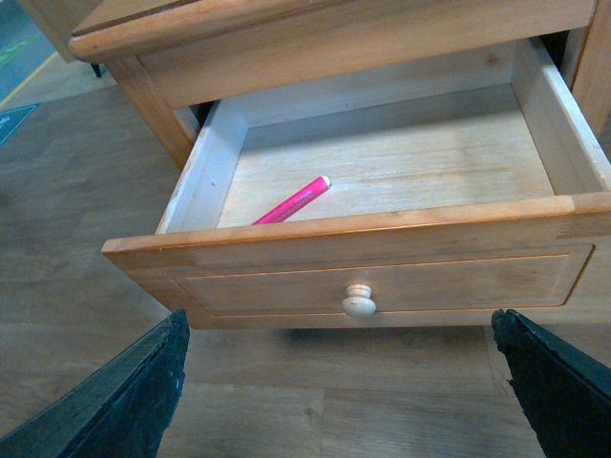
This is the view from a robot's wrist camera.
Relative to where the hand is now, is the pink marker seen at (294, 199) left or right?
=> Left.
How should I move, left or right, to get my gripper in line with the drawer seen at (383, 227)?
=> Right.
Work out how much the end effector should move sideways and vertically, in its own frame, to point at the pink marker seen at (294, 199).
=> Left: 2.1 cm, down: 9.9 cm.
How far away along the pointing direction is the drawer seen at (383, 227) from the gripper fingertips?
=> 11.8 cm.
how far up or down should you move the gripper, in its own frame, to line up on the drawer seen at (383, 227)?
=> Down: 3.8 cm.
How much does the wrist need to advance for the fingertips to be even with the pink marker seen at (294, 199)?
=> 28.6 cm.
